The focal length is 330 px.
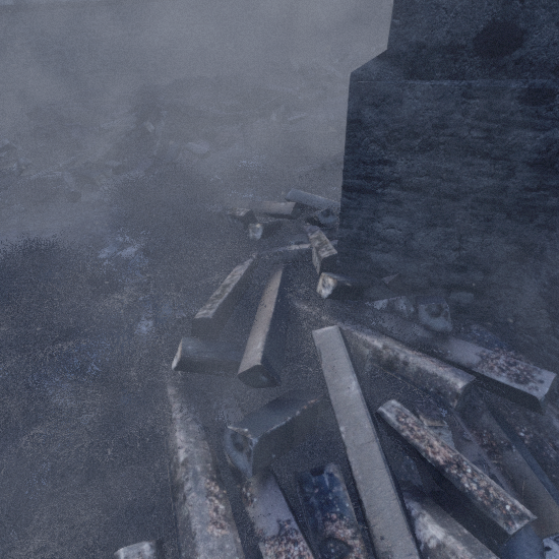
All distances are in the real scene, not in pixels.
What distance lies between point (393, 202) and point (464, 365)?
1.34 metres

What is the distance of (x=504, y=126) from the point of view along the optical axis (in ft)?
6.48

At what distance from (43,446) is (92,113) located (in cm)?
876

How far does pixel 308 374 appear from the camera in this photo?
2.48 meters

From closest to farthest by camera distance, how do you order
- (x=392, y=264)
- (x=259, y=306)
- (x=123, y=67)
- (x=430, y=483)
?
(x=430, y=483)
(x=392, y=264)
(x=259, y=306)
(x=123, y=67)

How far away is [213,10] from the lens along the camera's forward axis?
12155mm

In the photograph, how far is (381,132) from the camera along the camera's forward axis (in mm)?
2276

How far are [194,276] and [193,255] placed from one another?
22.3 inches

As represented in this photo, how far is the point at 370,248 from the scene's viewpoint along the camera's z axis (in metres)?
2.92

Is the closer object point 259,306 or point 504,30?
point 504,30

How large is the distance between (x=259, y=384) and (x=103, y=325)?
2009mm

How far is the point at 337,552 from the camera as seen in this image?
1.78 meters

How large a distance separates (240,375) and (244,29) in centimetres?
1536

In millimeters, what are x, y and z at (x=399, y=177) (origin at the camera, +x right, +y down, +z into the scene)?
(884, -758, 2418)

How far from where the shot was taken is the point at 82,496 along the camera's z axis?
2.01m

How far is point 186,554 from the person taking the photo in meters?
1.69

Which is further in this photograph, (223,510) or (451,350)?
(451,350)

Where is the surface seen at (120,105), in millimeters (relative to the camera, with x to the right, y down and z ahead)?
(-4656, -5095, 9169)

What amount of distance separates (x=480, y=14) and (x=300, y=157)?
4362 millimetres

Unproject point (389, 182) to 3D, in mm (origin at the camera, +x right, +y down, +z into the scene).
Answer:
(828, -737, 2473)

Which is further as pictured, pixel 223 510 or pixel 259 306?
pixel 259 306

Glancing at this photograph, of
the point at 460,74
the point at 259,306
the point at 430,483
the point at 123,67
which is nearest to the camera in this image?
the point at 460,74

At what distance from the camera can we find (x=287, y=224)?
4.44 meters
